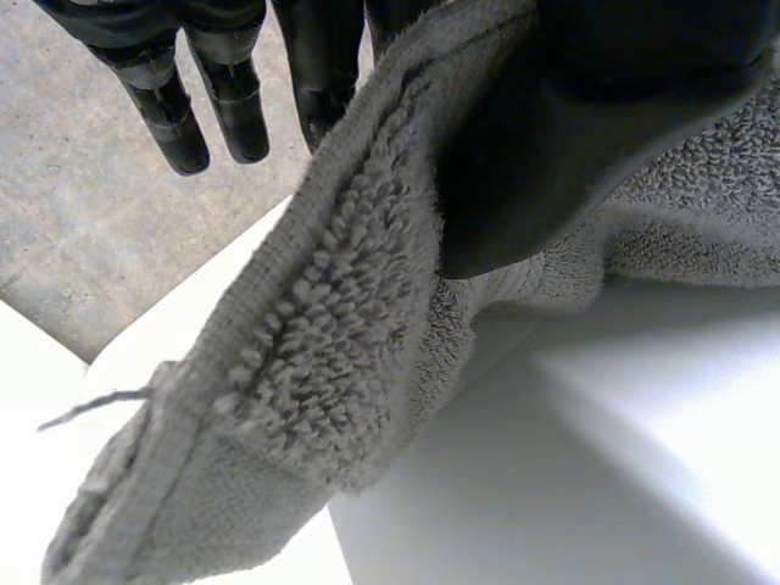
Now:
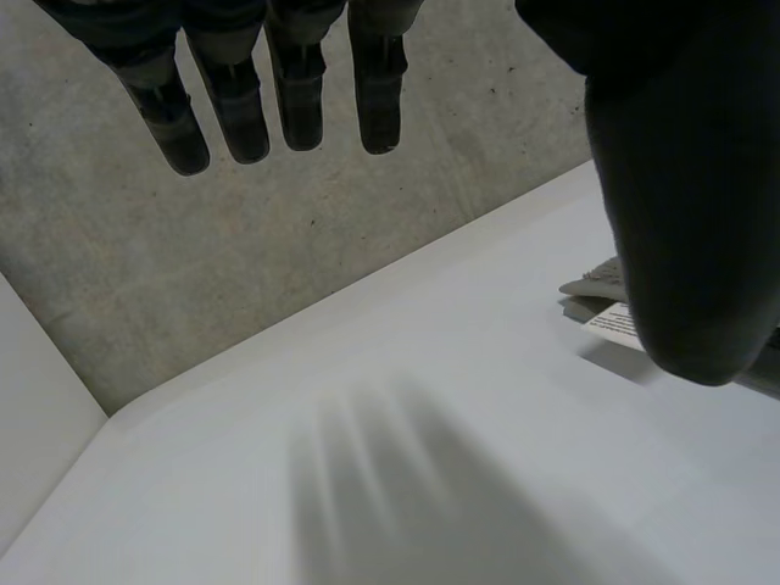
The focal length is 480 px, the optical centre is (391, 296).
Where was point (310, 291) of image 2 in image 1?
[251, 209]
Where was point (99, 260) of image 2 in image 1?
[30, 217]
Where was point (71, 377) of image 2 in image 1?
[40, 335]
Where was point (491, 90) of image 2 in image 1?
out of view
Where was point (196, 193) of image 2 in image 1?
[111, 130]
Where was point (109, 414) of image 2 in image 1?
[88, 362]
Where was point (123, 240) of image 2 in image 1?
[49, 193]
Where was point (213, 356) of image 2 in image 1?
[174, 288]
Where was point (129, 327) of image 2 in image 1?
[83, 277]
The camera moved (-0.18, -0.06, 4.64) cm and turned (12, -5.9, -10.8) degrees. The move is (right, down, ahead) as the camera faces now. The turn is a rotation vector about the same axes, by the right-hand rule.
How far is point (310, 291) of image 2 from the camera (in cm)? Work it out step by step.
Match in image 1: (251, 209)
Lens distortion: small
Without the rotation = (251, 209) rotated by (-12, 5.9, 10.8) degrees = (314, 292)
Disparity in x = 314 - 310 = 4 px, too small to triangulate
Depth ≈ 66.4 cm
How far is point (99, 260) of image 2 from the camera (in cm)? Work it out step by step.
Match in image 1: (30, 217)
Lens distortion: small
Without the rotation = (30, 217) rotated by (-12, 5.9, 10.8) degrees = (119, 264)
Disparity in x = 119 - 99 = 20 px
Pixels from centre = 119 - 391 = -272 px
Depth = (focal length · move right - pixels from centre · move ahead) / disparity = (480 · (-0.18) - (-272) · 4.64) / 20 = (-86.4 - (-1262.08)) / 20 = 1175.68 / 20 = 58.8 cm
